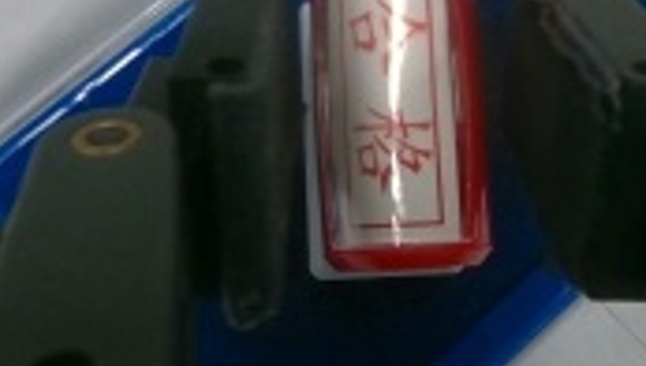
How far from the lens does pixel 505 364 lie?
0.152m

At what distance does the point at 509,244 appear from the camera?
139mm

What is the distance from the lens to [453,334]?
0.453 feet

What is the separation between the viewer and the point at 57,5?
15.7 centimetres

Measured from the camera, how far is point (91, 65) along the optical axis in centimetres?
15.3

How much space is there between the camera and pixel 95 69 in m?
0.139

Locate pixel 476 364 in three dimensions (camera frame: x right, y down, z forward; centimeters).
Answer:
(2.5, 2.9, 13.7)

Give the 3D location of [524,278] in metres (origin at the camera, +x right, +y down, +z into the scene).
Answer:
(0.034, 0.016, 0.138)

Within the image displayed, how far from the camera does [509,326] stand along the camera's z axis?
13.7cm

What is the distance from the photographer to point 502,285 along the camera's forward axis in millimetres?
138

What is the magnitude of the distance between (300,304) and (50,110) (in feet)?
0.176
